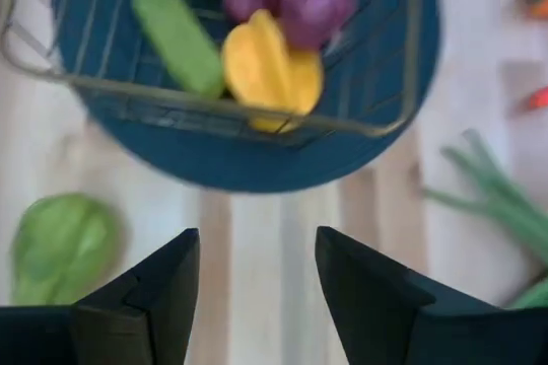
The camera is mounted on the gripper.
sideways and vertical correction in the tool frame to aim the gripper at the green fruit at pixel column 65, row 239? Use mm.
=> left 121 mm; down 55 mm
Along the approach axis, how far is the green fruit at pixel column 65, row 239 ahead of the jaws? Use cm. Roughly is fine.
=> 10 cm
